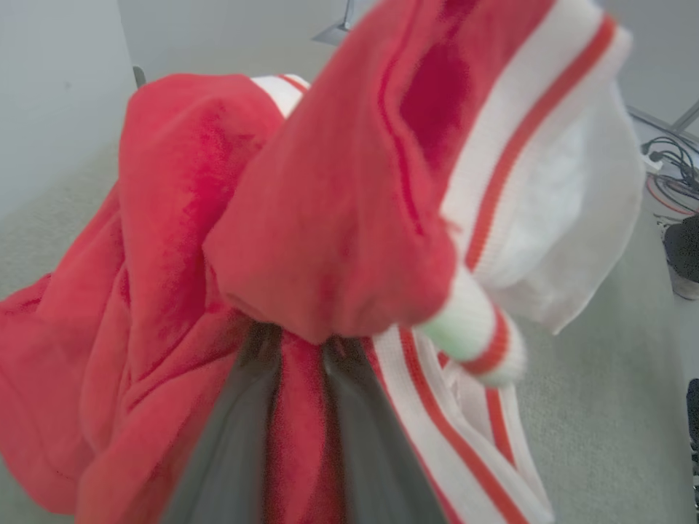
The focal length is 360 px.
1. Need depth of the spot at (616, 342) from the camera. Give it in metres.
I'd estimate 0.301 metres.
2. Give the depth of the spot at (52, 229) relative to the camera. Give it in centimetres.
21.3 centimetres.
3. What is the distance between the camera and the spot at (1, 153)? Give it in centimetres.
That's 33.3 centimetres.
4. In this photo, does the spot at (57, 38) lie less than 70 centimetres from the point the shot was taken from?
Yes.
